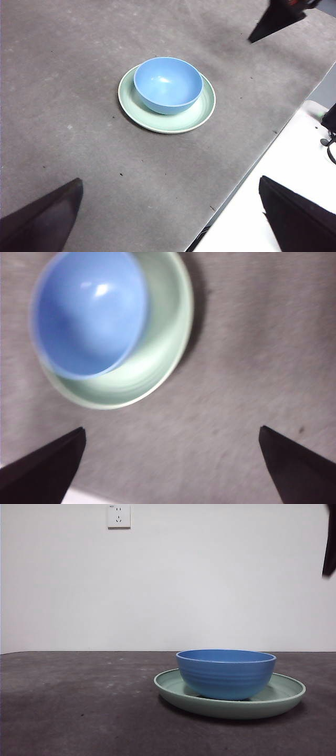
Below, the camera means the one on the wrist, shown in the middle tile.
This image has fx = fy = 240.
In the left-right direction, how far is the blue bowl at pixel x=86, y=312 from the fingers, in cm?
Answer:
10.8 centimeters to the left
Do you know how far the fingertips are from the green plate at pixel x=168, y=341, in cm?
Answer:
15.6 centimeters
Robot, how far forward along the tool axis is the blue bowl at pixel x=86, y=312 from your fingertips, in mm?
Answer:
203 millimeters
